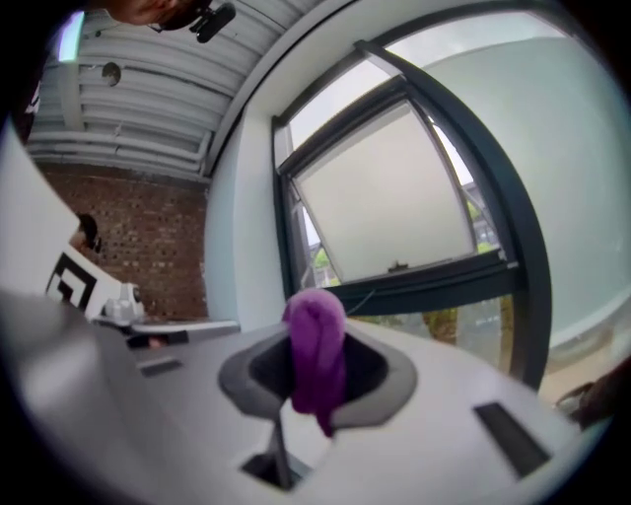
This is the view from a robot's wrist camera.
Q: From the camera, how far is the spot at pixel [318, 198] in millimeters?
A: The spot at pixel [318, 198] sits about 892 mm away.
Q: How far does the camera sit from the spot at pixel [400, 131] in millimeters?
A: 526 mm or so.
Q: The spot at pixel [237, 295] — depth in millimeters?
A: 556 mm from the camera.
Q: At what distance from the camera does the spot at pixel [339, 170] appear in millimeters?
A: Depth: 762 mm.
